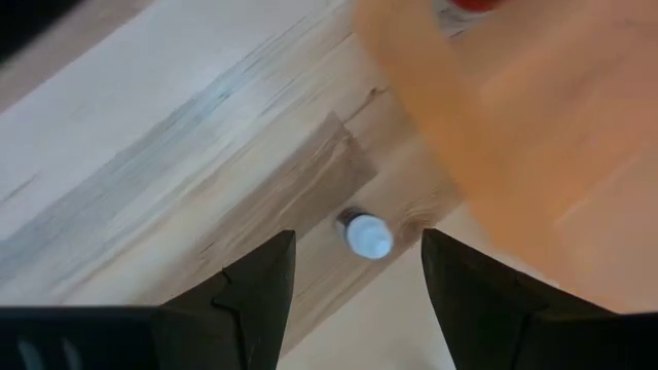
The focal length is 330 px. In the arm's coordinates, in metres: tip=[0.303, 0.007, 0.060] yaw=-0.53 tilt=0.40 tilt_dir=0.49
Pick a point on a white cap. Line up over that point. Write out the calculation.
White cap: pixel (368, 236)
Where the gripper would land: (323, 223)
Gap right in the image ≈ 0.011 m
Gap up in the image ≈ -0.001 m
Image right, in the arm's axes = (cos(yaw), sin(yaw)) = (cos(-0.53), sin(-0.53)) = (0.863, -0.506)
Image up, in the arm's axes = (-sin(yaw), cos(yaw)) = (0.506, 0.863)
Move = gap right * image right + gap up * image up = 0.011 * (0.863, -0.506) + (-0.001) * (0.506, 0.863) = (0.009, -0.006) m
Target = tip + move = (0.303, 0.007) + (0.009, -0.006) = (0.312, 0.001) m
Distance to move = sqrt(0.009^2 + (-0.006)^2) = 0.011 m
Lined up before moving (within 0.02 m)? 0.011 < 0.02, so yes
